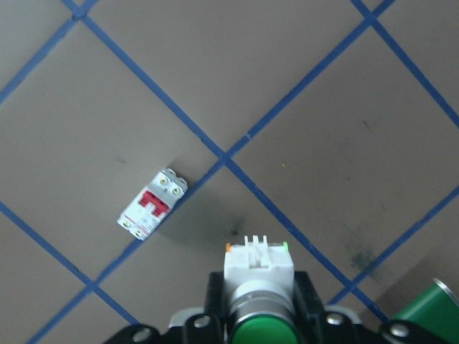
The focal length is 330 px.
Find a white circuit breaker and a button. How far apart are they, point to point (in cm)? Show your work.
White circuit breaker: pixel (152, 205), depth ≈ 37.5 cm
Button: pixel (262, 330), depth ≈ 11.8 cm
Difference across the image ≈ 10.4 cm
Depth difference = 37.5 - 11.8 = 25.7 cm
Straight-line distance = √(difference across the image² + depth difference²) = √(10.4² + 25.7²) = 27.7 cm
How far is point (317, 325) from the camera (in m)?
0.115
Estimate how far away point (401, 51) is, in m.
0.396
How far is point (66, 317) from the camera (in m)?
0.437
